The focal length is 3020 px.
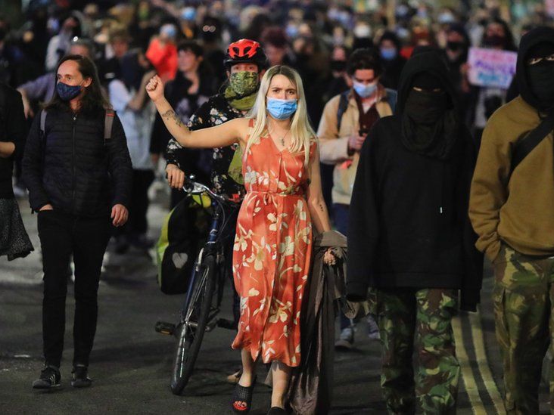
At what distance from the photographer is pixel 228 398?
1750cm

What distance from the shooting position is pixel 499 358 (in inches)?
807

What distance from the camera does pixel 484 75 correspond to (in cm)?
3647

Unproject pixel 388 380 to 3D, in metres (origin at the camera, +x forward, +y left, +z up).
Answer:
(14.77, -0.55, -0.85)

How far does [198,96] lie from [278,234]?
11.0 m

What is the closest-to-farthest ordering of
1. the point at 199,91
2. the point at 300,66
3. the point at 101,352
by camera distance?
the point at 101,352, the point at 199,91, the point at 300,66

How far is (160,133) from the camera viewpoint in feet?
93.2

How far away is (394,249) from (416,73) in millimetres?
851

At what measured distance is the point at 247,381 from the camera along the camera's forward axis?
55.1ft

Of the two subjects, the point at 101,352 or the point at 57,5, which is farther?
the point at 57,5

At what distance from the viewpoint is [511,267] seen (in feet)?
46.1

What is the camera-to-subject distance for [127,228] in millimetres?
30013

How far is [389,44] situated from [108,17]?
15976 mm

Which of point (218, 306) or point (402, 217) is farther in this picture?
point (218, 306)

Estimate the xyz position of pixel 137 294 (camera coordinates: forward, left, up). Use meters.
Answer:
(25.25, 1.17, -0.73)

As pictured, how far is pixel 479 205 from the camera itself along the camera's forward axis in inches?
554

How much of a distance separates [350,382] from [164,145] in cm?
951

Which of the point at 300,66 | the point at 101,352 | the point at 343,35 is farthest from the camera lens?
the point at 343,35

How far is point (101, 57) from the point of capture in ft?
106

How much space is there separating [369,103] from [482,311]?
3307mm

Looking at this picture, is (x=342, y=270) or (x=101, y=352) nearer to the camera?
(x=342, y=270)

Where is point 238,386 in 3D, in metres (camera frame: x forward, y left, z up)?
(16.86, 0.22, -1.00)

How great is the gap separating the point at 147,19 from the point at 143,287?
40.3m
